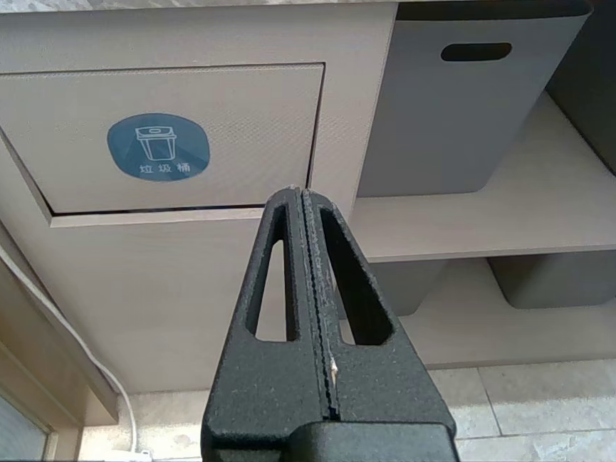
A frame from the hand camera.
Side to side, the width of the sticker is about 10 cm.
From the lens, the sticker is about 46 cm away.
